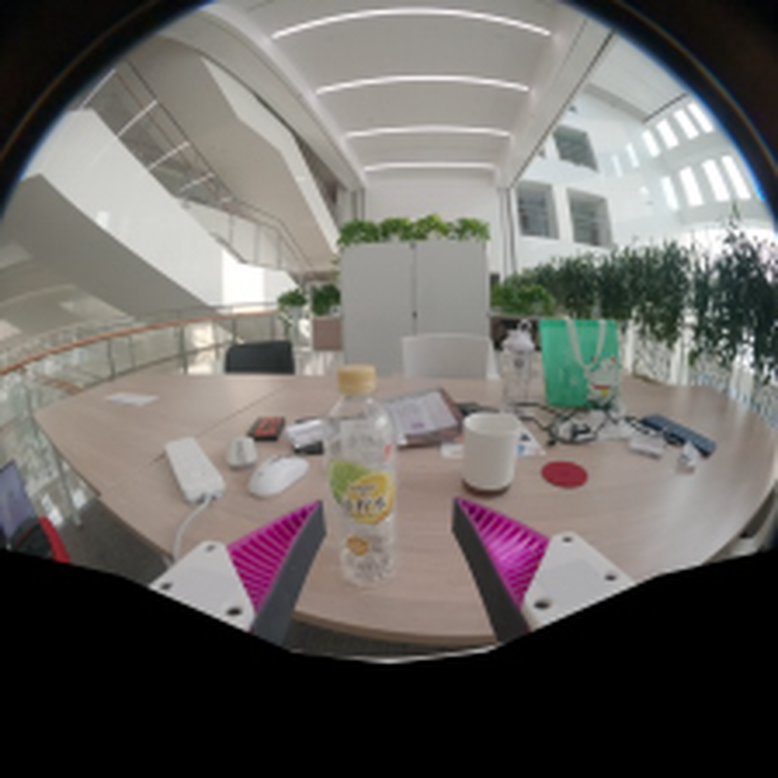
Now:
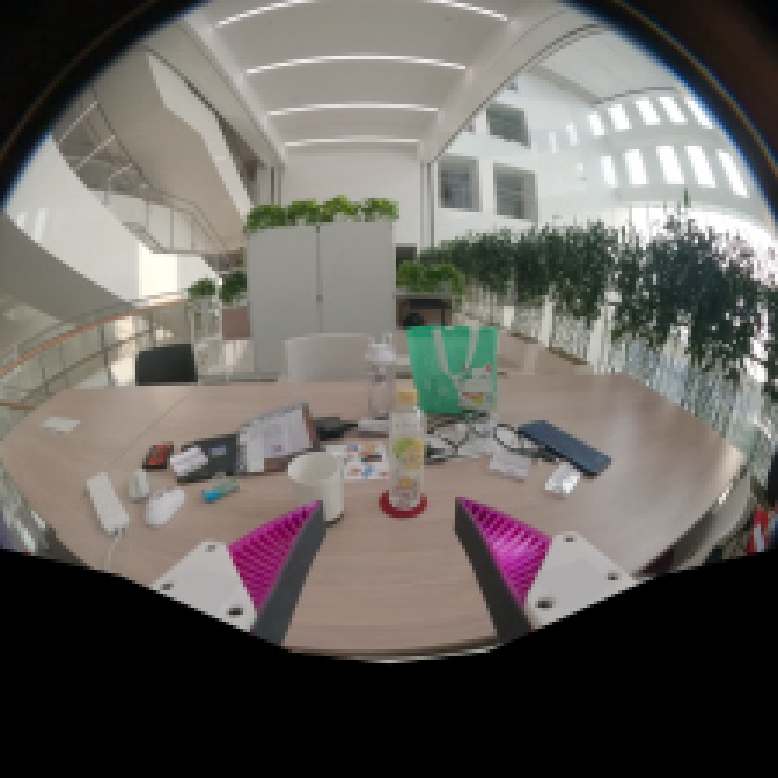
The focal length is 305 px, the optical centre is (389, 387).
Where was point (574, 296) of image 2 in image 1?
[656, 319]
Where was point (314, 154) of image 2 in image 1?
[394, 178]
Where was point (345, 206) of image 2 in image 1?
[438, 224]
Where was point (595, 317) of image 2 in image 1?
[675, 339]
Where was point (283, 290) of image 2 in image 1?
[377, 305]
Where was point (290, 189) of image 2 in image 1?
[372, 212]
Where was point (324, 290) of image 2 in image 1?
[419, 307]
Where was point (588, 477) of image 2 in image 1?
[704, 456]
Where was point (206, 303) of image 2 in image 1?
[297, 314]
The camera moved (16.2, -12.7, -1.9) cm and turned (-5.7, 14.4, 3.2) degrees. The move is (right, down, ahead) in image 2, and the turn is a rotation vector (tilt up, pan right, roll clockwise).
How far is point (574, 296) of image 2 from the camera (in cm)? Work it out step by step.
Match in image 1: (656, 319)
Lens distortion: too large to triangulate
Depth ≈ 271.7 cm
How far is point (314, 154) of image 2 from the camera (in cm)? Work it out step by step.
Match in image 1: (394, 178)
Lens distortion: too large to triangulate
Depth ≈ 608.2 cm
